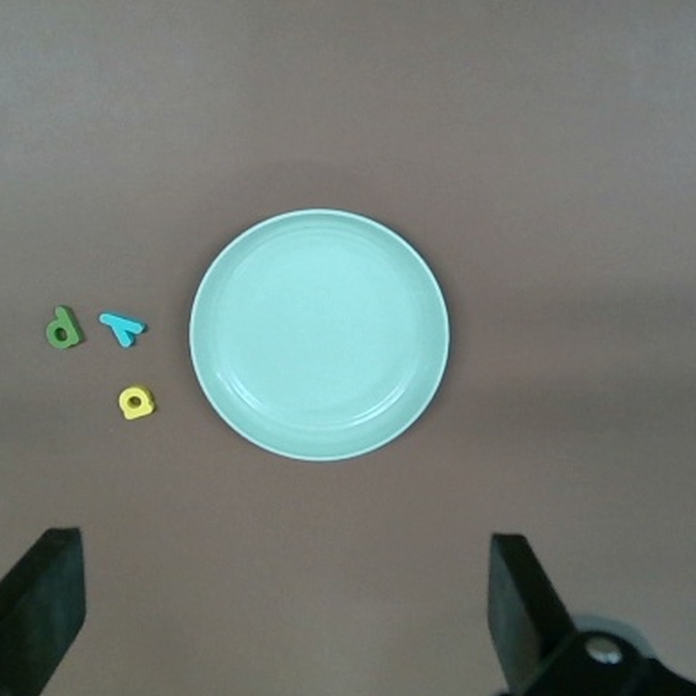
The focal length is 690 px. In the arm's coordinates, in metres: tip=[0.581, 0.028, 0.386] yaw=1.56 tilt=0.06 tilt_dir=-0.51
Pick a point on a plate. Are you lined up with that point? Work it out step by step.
Plate: at (320, 320)
Going straight down, the gripper lands at: (333, 291)
Offset right in the picture ~ -0.011 m
Offset up in the picture ~ -0.023 m
Picture right, in the arm's axes = (cos(yaw), sin(yaw)) = (cos(1.56), sin(1.56)) = (0.011, 1.000)
Picture up, in the arm's axes = (-sin(yaw), cos(yaw)) = (-1.000, 0.011)
Move = offset right * picture right + offset up * picture up = -0.011 * (0.011, 1.000) + (-0.023) * (-1.000, 0.011) = (0.023, -0.011) m
Goal = tip + move = (0.581, 0.028) + (0.023, -0.011) = (0.604, 0.017) m
Length of the move = sqrt(0.023**2 + (-0.011)**2) = 0.025 m
Lined up (within 0.02 m)? 0.025 >= 0.02, so no
